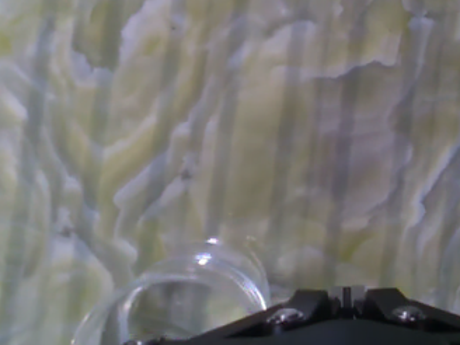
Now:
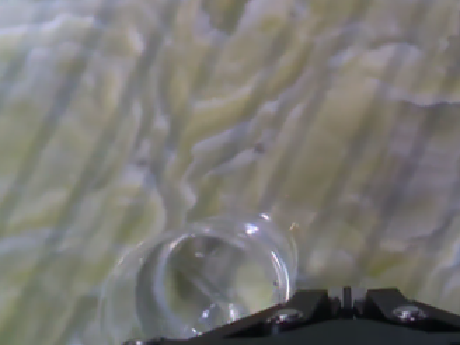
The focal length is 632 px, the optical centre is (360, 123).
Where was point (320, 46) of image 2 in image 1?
[214, 51]
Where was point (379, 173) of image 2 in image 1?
[317, 157]
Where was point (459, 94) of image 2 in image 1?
[369, 54]
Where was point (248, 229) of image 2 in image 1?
[201, 260]
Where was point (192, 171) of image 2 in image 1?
[123, 223]
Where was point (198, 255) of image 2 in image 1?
[160, 306]
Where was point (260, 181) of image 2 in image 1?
[199, 207]
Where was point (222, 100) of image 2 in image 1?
[130, 138]
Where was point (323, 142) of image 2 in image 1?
[250, 145]
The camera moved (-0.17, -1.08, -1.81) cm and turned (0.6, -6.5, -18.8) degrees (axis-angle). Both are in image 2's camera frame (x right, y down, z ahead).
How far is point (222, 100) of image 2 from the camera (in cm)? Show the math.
Same point in image 1: (130, 138)
Lens distortion: small
Corrected for the turn = (130, 138) rotated by (-0.6, 6.5, 18.8) degrees = (213, 83)
Shift in y = 83 − 100 = -17 px
Pixels from centre = 83 − 123 = -40 px
Depth = (focal length × move down − pixels from centre × move ahead) / shift = (632 × (-1.08) − (-40) × (-1.81)) / (-17) = (-682.56 − 72.4) / (-17) = -754.96 / (-17) = 44.4 cm
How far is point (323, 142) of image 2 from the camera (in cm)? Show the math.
Same point in image 1: (250, 145)
Lens distortion: small
Corrected for the turn = (250, 145) rotated by (-0.6, 6.5, 18.8) degrees = (319, 127)
Shift in y = 127 − 142 = -15 px
Pixels from centre = 127 − 123 = 4 px
Depth = (focal length × move down − pixels from centre × move ahead) / shift = (632 × (-1.08) − 4 × (-1.81)) / (-15) = (-682.56 − (-7.24)) / (-15) = -675.32 / (-15) = 45.0 cm
